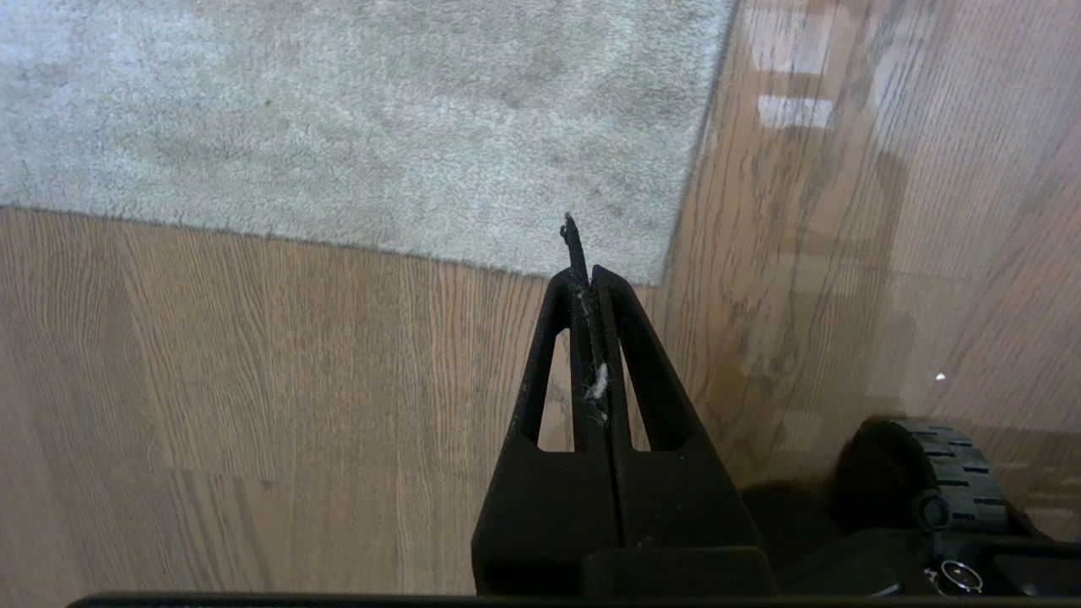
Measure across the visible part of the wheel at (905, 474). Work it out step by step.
Actual span ≈ 13.1 cm
Edge pixels: (836, 474), (992, 476)
Span in the image = √((992 - 836)² + (476 - 474)²) = 156 px
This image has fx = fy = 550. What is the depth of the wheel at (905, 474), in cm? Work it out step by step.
Depth = focal length × actual span / span in the image = 550 × 13.1 / 156 = 46.2 cm
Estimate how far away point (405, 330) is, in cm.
51.4
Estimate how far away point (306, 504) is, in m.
0.616
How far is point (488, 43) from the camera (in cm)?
39.9
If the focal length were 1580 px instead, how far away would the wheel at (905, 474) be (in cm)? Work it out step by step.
Depth = focal length × actual span / span in the image = 1580 × 13.1 / 156 = 132.7 cm
